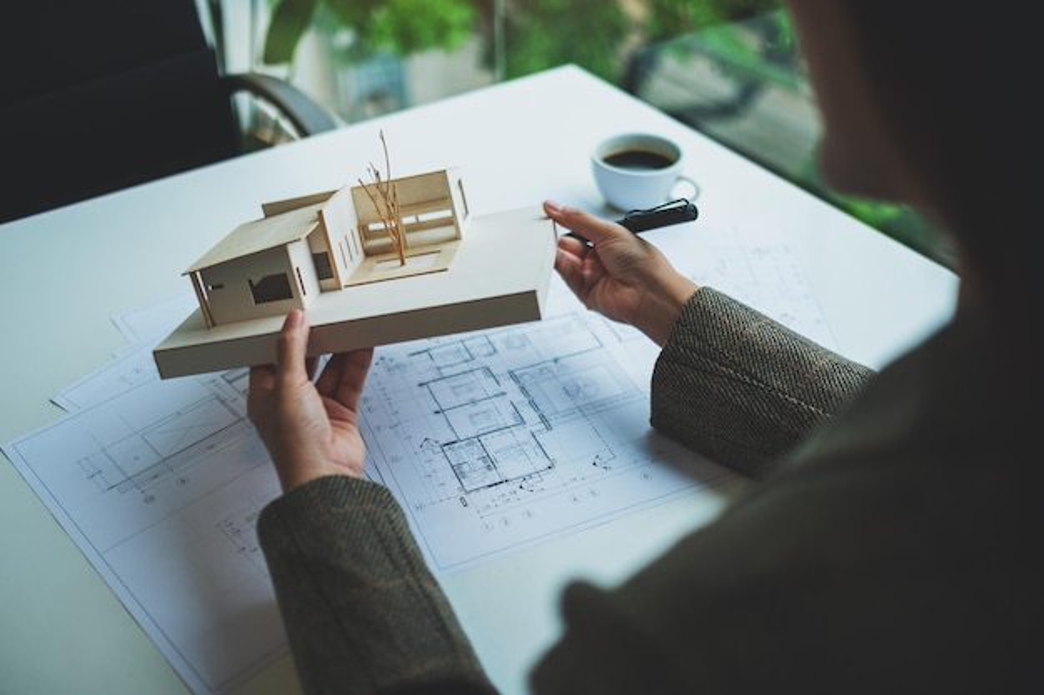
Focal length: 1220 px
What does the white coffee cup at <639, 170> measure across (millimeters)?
100
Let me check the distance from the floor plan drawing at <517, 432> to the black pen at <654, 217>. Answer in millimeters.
282
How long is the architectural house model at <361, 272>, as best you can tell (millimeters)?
309
